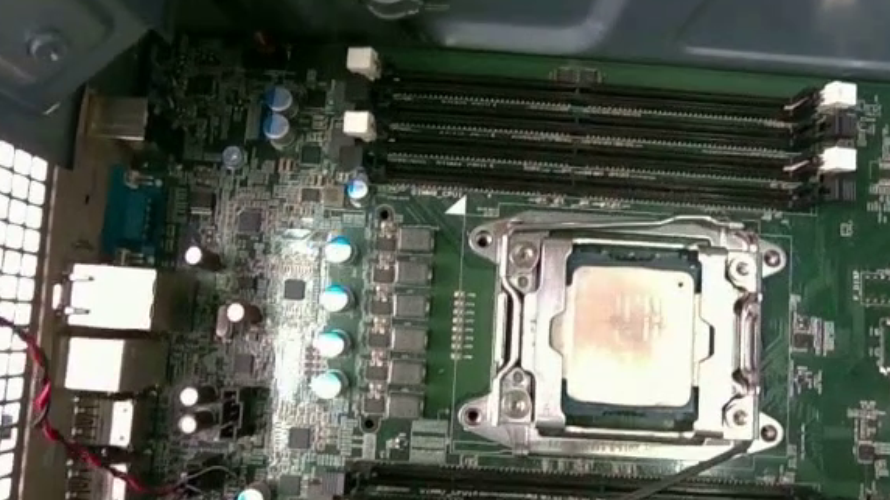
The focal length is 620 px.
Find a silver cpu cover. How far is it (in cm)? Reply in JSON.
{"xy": [534, 324], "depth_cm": 19.0}
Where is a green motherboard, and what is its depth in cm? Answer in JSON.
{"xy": [431, 419], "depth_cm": 19.3}
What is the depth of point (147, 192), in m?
0.193
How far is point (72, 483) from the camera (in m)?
0.173
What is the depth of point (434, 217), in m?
0.198
